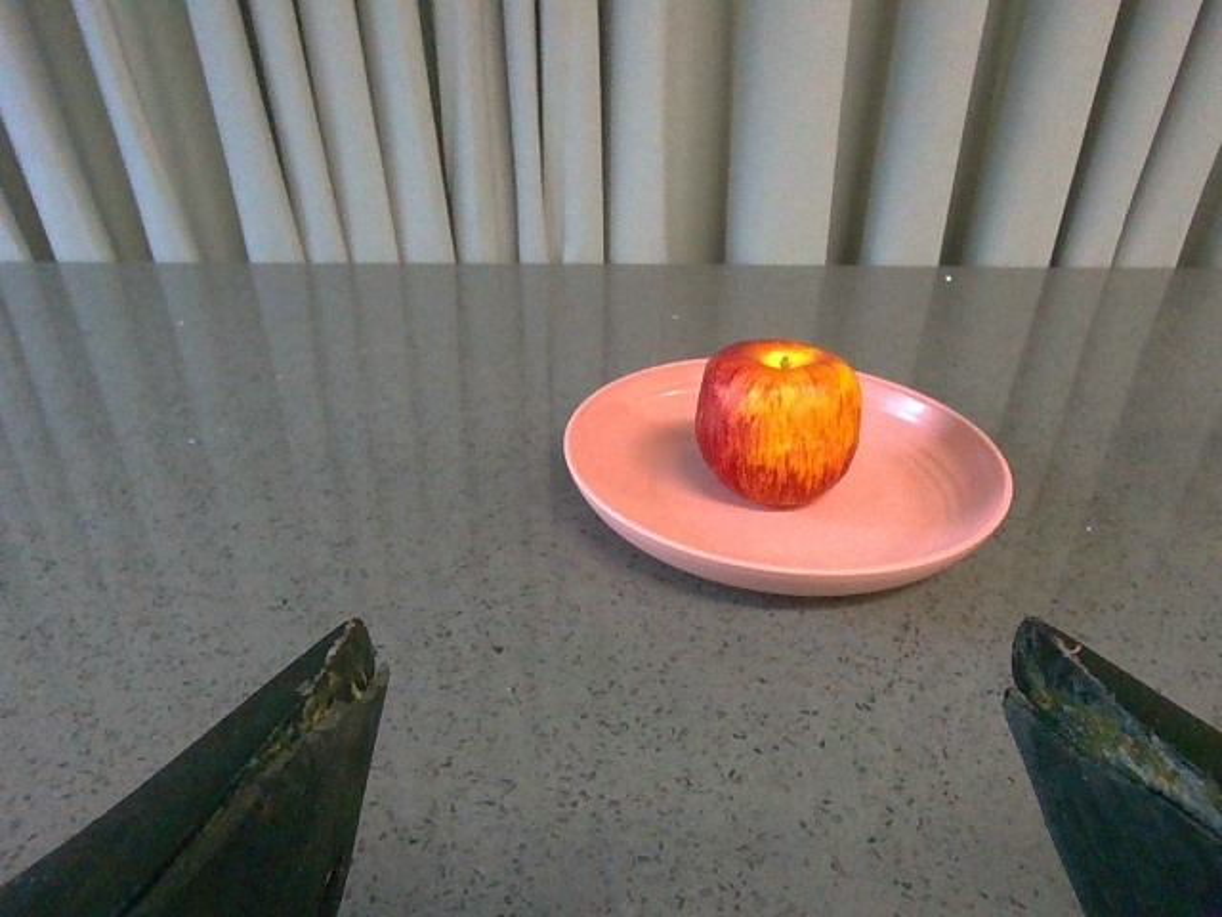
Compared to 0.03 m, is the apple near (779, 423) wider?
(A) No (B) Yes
B
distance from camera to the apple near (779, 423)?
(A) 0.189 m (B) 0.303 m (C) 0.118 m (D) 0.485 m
B
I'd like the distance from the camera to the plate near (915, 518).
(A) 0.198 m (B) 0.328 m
B
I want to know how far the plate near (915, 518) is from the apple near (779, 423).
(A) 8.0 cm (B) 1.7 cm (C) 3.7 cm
A
